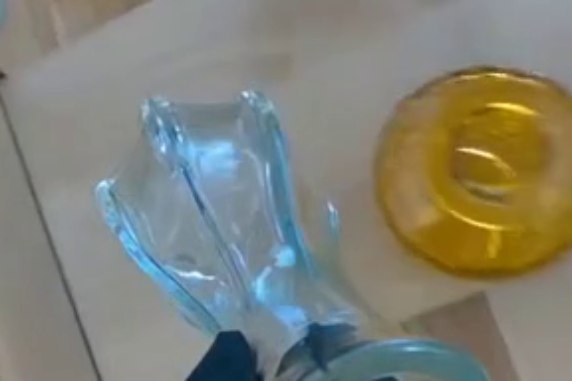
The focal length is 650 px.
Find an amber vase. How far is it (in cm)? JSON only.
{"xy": [493, 169], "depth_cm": 19.4}
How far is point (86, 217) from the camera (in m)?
0.326
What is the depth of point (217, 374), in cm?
8.7
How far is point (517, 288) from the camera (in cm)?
31.8
